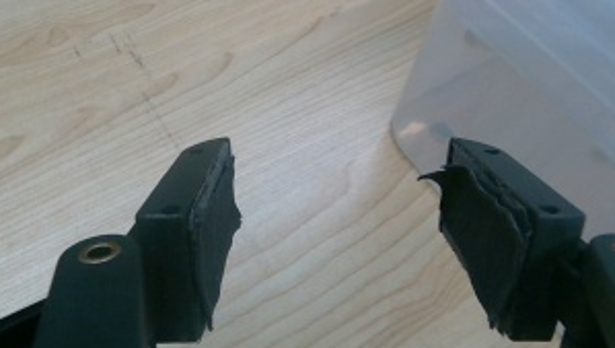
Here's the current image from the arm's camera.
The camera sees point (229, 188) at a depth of 10.5 cm.
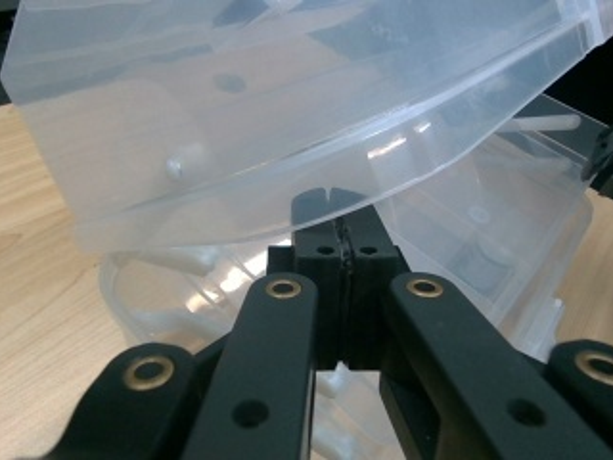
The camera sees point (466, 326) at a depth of 6.6 cm.
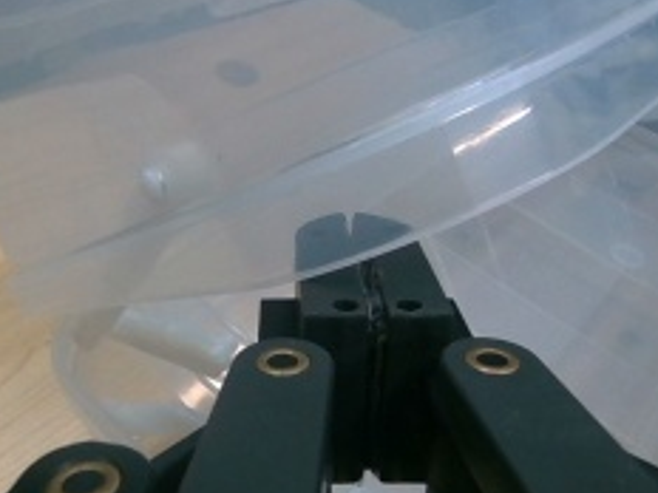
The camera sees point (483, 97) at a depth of 10.2 cm.
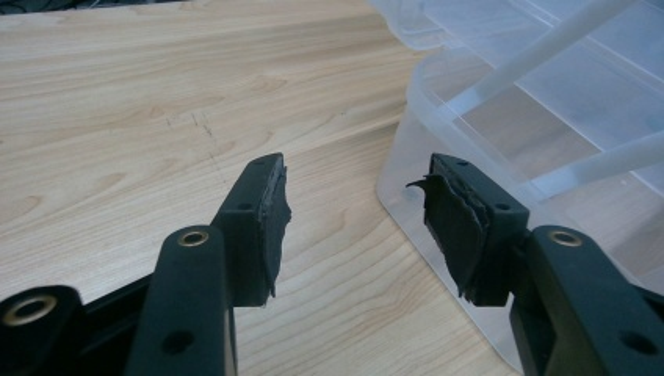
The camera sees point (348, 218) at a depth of 25.1 cm.
